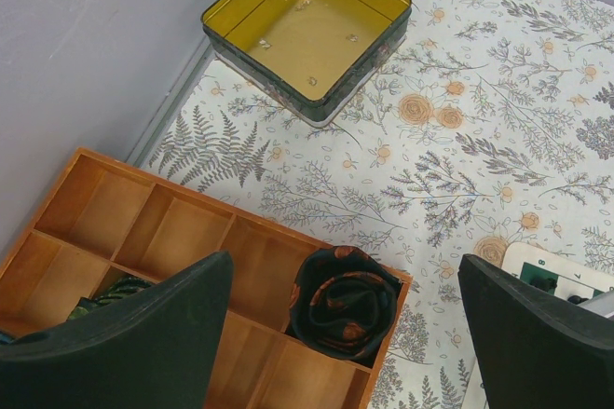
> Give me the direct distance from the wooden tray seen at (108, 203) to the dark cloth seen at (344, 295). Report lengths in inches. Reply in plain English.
The distance from the wooden tray seen at (108, 203) to the dark cloth seen at (344, 295) is 10.5 inches.
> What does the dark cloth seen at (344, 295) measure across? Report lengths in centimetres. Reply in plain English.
The real width of the dark cloth seen at (344, 295) is roughly 8.8 centimetres.
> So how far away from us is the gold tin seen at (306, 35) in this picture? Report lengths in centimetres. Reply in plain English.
The gold tin seen at (306, 35) lies at roughly 48.1 centimetres from the camera.
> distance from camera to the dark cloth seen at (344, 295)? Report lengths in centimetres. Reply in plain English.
From the lens, the dark cloth seen at (344, 295) is about 34.3 centimetres away.
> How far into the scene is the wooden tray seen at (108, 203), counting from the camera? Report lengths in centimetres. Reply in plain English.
Seen from the camera, the wooden tray seen at (108, 203) lies at a depth of 41.1 centimetres.
